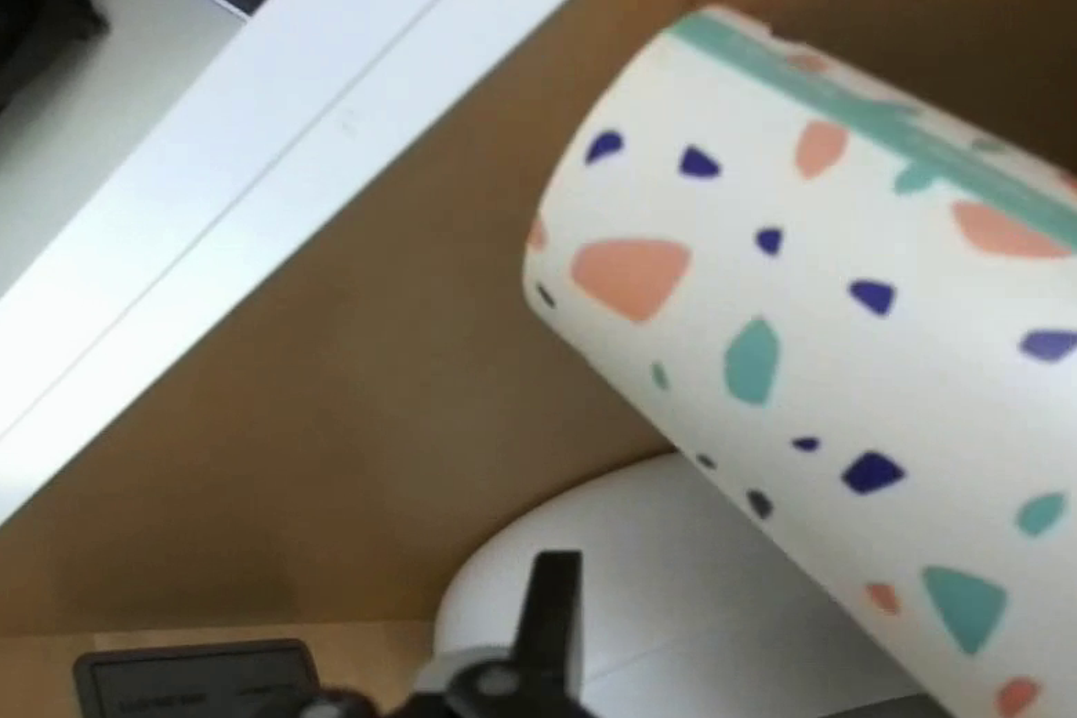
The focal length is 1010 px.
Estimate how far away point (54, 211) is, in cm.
88.7
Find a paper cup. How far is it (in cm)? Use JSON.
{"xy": [1062, 435], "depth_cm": 12.2}
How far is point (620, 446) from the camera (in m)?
0.35
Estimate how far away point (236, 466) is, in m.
0.26
